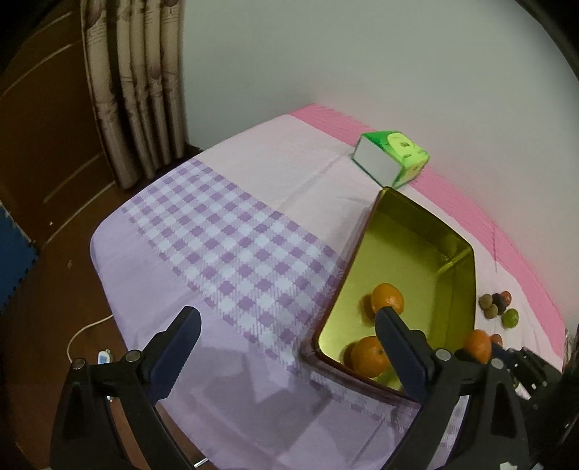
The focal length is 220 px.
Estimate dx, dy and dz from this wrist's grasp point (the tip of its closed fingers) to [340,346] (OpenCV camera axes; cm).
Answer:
(5.2, 6.4, 6.9)

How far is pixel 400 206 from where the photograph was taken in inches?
11.13

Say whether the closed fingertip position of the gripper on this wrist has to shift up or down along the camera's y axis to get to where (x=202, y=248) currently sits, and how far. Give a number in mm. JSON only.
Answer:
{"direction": "up", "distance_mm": 32}

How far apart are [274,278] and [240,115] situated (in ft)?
2.340

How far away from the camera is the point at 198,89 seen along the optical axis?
705mm

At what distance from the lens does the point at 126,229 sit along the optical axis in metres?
0.222

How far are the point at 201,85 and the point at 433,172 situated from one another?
2.903ft

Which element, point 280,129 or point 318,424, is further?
point 280,129

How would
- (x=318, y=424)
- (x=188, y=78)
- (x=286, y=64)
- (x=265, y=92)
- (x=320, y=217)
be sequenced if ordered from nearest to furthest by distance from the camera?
(x=318, y=424), (x=320, y=217), (x=286, y=64), (x=265, y=92), (x=188, y=78)

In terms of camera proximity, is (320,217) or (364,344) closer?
(364,344)

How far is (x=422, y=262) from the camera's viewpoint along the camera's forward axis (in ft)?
0.898

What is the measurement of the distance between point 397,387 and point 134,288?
0.296 meters

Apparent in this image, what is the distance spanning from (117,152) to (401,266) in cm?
106.5

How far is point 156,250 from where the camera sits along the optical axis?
218 mm

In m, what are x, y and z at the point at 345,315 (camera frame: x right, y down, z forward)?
(0.059, 0.073, 0.217)

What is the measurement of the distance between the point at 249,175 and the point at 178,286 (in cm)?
18.3

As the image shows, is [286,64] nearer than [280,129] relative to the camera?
No

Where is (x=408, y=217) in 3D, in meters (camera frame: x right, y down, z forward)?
(0.174, -0.041, 0.288)

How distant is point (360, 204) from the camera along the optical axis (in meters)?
0.311

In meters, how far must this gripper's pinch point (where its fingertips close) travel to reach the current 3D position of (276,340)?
0.083

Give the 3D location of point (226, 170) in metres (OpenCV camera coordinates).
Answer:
(-0.089, -0.109, 0.303)

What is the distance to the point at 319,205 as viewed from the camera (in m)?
0.293

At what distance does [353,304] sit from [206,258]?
0.165m

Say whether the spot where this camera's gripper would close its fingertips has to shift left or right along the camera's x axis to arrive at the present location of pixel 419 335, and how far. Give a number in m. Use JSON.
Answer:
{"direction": "right", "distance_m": 0.056}

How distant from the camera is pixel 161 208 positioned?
24.9 cm

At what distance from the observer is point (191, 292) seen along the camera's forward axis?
0.666ft

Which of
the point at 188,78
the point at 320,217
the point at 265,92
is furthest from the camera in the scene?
the point at 188,78
